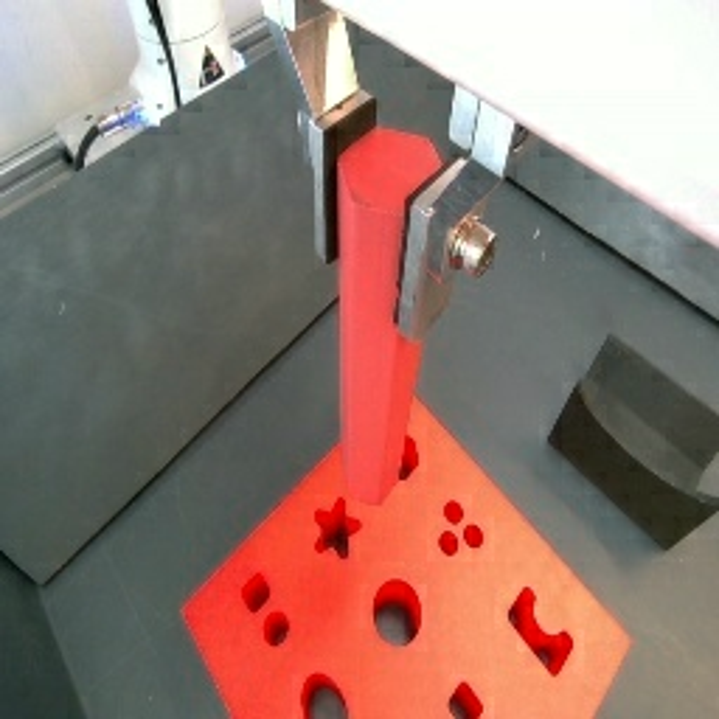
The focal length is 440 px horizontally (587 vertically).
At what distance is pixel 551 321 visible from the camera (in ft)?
1.647

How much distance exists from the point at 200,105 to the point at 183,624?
358 mm

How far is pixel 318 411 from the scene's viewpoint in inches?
17.89

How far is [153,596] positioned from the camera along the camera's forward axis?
0.374 meters

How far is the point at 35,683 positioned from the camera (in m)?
0.307

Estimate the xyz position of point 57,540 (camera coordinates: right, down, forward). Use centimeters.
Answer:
(-25.3, 11.5, 37.5)

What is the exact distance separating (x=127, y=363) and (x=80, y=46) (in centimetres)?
56.3

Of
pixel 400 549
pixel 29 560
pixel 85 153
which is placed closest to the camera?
pixel 400 549

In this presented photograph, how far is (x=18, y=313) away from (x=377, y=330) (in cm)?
33.7

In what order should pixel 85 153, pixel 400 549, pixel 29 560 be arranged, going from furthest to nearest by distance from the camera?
pixel 85 153, pixel 29 560, pixel 400 549

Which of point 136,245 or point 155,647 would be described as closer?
point 155,647

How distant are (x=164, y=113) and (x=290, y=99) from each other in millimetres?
196

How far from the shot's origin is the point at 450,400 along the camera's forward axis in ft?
1.500

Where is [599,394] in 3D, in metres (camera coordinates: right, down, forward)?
(0.255, 0.025, 0.447)

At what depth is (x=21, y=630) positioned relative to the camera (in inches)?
12.93

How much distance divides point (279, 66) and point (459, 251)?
428 millimetres

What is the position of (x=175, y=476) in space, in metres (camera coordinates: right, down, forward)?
(-0.170, 0.083, 0.425)

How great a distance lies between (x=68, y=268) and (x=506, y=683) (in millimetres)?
416

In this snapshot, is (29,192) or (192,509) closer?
(192,509)

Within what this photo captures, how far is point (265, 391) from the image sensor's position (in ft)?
1.532

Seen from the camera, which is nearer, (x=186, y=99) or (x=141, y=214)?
(x=141, y=214)

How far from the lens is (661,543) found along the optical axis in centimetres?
38.1

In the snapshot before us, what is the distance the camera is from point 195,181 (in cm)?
42.7
